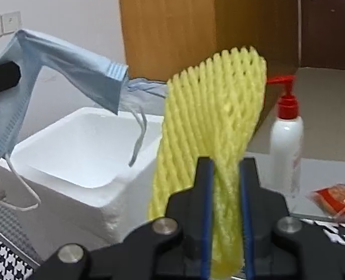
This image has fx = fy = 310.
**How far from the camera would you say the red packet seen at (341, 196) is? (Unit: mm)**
roughly 391 millimetres

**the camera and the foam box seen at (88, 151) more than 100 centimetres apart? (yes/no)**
no

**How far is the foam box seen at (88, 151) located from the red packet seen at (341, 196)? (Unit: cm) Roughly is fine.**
roughly 37 centimetres

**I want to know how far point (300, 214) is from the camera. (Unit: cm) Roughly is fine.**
roughly 41 centimetres

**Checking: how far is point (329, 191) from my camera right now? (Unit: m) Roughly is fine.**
roughly 0.41 metres

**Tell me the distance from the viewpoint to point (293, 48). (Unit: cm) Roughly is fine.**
roughly 323 centimetres

